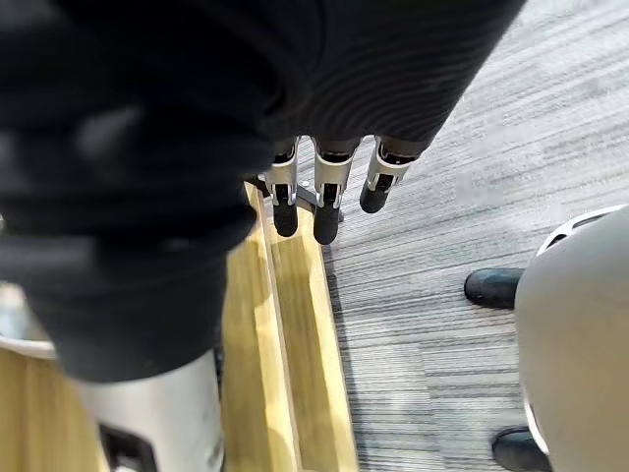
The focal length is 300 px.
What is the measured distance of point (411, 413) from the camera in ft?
1.766

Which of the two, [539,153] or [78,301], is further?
[539,153]

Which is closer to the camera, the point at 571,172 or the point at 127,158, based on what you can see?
the point at 127,158

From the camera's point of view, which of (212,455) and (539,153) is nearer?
(212,455)

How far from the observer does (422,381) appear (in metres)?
0.534

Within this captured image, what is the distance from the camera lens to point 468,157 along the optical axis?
52.7cm

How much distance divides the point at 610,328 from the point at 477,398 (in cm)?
44.1

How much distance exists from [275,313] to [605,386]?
31.3 centimetres

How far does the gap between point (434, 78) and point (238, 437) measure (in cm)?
42.0

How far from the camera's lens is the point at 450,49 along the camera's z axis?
0.176 ft

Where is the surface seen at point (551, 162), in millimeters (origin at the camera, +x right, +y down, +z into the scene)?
(393, -139, 471)

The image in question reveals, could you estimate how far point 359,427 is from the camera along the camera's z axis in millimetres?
581

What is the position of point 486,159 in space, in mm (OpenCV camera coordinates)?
(314, -155, 514)

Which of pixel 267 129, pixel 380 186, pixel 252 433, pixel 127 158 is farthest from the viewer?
pixel 252 433

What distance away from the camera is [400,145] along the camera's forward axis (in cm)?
10.1

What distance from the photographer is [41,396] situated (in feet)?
1.003

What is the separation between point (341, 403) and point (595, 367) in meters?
0.433

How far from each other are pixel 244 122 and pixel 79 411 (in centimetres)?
34.3

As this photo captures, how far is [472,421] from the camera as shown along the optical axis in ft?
1.616

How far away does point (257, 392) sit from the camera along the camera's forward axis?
1.214 feet

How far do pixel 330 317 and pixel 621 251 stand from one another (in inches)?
16.80

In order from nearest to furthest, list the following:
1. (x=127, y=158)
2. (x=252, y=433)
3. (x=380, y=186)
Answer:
(x=127, y=158), (x=380, y=186), (x=252, y=433)

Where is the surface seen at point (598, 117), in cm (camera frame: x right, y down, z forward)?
(45.2, -20.5, 44.8)
